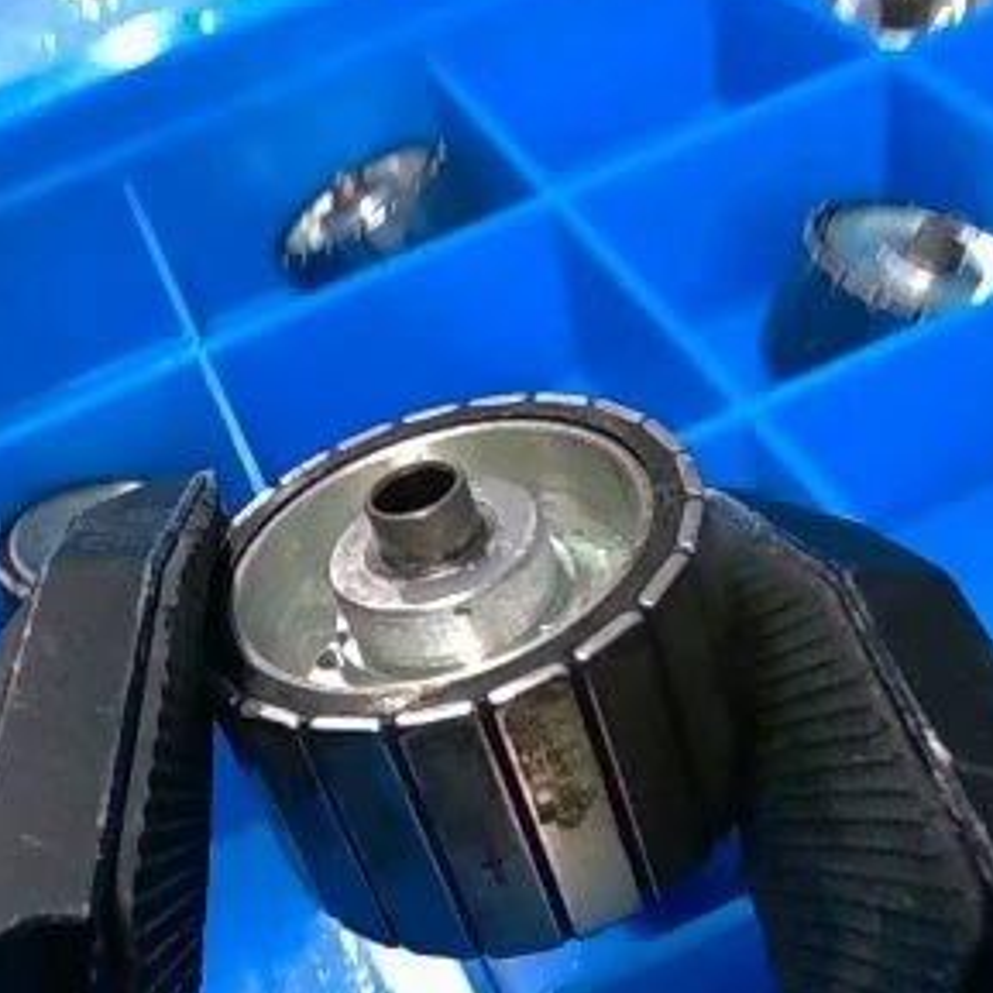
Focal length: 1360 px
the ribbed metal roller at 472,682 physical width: 29 millimetres.
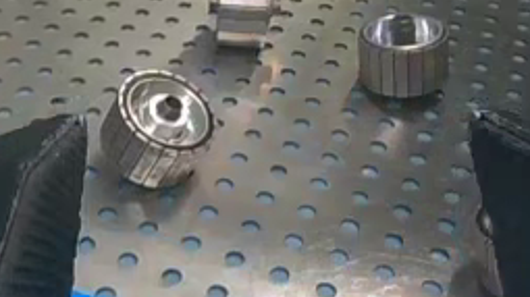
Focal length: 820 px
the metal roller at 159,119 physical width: 33 millimetres.
